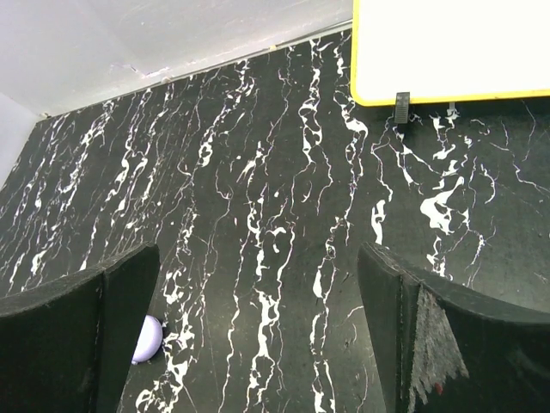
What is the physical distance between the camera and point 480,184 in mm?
304

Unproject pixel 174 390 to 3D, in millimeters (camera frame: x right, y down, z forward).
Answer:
(-105, 187, 348)

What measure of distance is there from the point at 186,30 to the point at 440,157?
0.455 m

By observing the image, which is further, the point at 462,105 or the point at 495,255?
the point at 462,105

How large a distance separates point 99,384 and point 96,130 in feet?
2.223

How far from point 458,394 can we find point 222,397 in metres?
0.300

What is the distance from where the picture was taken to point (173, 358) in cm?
36.5

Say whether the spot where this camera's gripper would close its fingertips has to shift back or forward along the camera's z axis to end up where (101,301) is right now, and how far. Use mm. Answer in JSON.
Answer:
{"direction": "back", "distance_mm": 53}

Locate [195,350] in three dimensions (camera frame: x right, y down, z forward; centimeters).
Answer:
(-8.5, 14.9, 35.7)

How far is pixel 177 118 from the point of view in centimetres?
55.9

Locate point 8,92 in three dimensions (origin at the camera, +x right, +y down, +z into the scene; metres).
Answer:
(-0.614, -0.269, 0.767)

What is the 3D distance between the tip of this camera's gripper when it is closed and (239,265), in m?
0.238

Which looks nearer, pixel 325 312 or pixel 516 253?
pixel 516 253

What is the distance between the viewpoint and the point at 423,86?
0.332 metres

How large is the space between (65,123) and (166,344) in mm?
606

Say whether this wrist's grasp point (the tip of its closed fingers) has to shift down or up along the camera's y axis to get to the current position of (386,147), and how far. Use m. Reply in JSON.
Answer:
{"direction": "up", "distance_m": 0.084}

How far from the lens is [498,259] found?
0.273 meters

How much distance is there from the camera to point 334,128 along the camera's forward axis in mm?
405

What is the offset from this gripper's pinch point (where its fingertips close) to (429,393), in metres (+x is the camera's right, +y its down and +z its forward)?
(0.047, 0.030, -0.065)

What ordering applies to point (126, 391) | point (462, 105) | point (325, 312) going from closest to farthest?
point (325, 312)
point (462, 105)
point (126, 391)

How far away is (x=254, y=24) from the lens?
0.528m

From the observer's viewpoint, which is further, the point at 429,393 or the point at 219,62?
the point at 219,62

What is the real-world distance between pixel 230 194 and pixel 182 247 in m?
0.091

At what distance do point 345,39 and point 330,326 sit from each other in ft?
1.246

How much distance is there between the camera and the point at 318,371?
11.66 inches

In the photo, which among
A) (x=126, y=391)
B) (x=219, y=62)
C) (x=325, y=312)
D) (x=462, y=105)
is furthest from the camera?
(x=219, y=62)

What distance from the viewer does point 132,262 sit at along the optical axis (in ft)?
0.392
